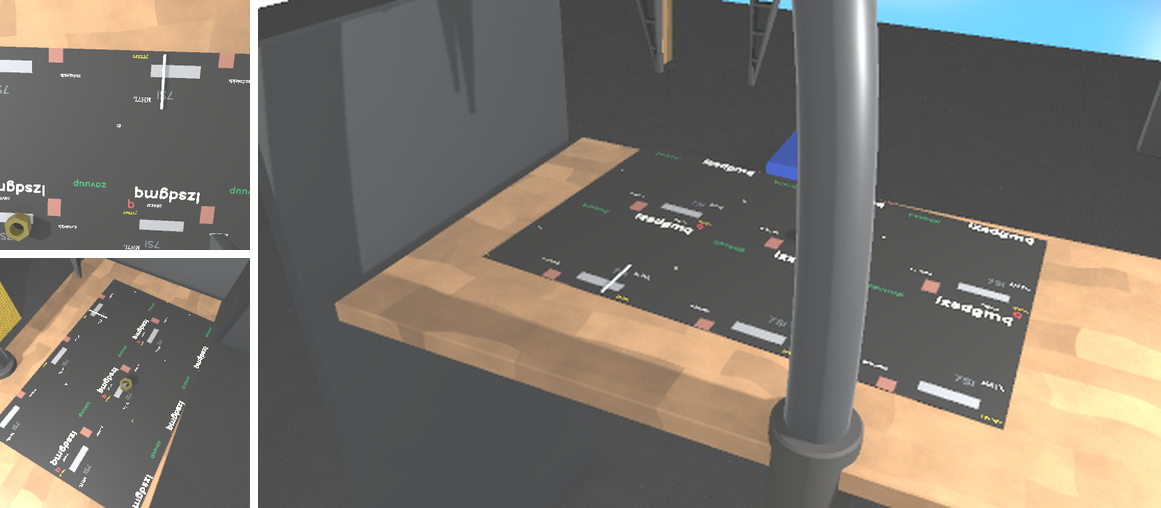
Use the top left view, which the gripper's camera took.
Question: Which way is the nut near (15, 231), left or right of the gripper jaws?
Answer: left

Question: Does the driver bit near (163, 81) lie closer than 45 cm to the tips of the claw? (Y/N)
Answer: Y

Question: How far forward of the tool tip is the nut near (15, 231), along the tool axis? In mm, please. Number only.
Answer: 249

